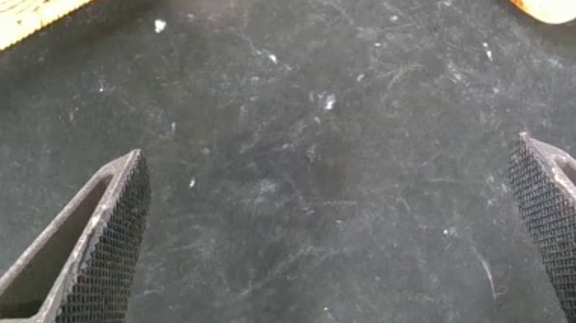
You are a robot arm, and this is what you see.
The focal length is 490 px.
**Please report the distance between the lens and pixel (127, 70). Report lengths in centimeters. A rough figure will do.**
It's about 23 centimeters away.

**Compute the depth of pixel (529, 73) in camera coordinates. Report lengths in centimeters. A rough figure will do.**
Pixel (529, 73) sits about 28 centimeters away.

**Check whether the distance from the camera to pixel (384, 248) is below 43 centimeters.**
Yes.

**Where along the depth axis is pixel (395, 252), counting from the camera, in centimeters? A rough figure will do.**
The camera is 23 centimeters from pixel (395, 252).

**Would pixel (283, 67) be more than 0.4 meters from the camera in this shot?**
No.

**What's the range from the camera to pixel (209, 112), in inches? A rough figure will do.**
Around 9 inches.

